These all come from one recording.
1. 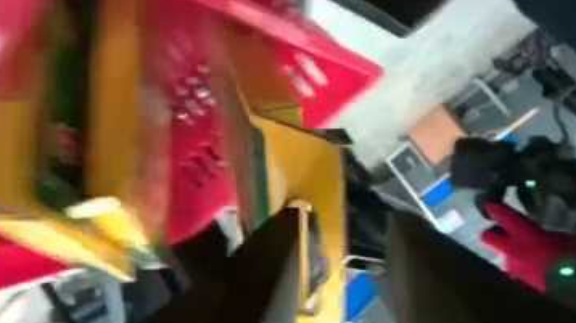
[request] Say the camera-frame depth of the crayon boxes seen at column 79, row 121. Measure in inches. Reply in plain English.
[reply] Estimated at 4.2 in.
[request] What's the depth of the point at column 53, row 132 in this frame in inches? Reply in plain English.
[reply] Close to 4.0 in.
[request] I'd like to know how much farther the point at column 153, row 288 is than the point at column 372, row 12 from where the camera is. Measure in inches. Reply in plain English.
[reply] The point at column 153, row 288 is farther by 3.0 in.
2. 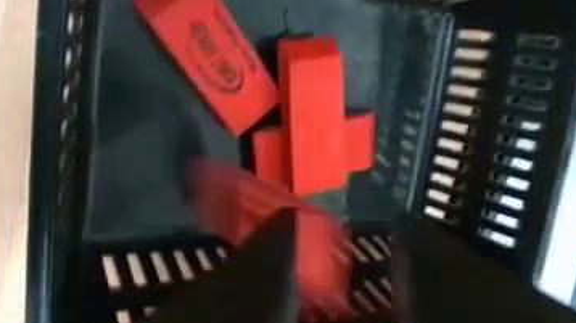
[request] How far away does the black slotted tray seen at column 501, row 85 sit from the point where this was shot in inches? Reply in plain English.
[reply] 7.2 in, roughly.
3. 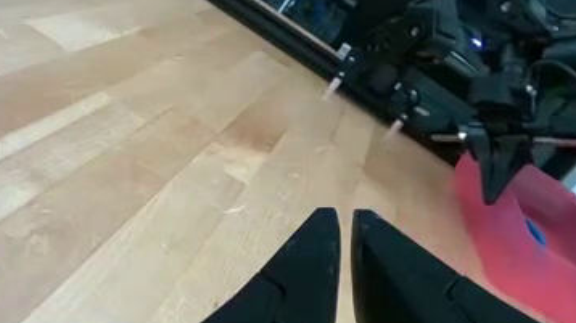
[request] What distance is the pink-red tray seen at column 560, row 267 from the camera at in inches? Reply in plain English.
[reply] The camera is 20.4 in from the pink-red tray seen at column 560, row 267.
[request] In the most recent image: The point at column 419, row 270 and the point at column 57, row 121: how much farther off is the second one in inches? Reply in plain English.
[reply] That's about 11.4 in.
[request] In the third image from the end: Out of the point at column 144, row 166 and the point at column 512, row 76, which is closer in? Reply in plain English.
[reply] The point at column 144, row 166 is the nearer one.
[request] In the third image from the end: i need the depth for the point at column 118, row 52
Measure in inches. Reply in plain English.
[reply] Around 4.3 in.
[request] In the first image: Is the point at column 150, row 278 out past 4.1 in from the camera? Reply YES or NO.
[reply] YES.
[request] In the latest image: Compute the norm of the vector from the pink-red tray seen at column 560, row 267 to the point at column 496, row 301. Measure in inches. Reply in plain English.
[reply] ~20.5 in
